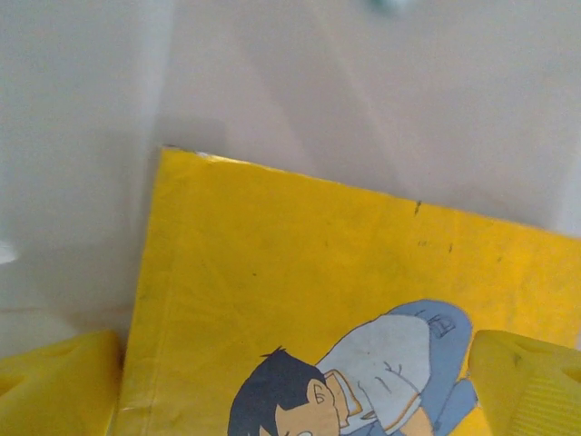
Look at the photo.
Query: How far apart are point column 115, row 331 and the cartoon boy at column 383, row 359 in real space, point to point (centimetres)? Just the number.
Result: 7.8
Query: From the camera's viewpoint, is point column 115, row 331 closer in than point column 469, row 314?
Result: Yes
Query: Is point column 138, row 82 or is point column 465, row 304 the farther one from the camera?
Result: point column 465, row 304
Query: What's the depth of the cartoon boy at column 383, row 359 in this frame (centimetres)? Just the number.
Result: 10.9
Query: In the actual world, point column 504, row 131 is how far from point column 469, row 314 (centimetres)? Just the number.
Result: 6.7
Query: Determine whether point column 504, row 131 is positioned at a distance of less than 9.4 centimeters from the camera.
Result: No
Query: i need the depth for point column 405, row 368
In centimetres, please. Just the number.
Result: 11.2
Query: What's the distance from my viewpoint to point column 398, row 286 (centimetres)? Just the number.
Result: 10.8
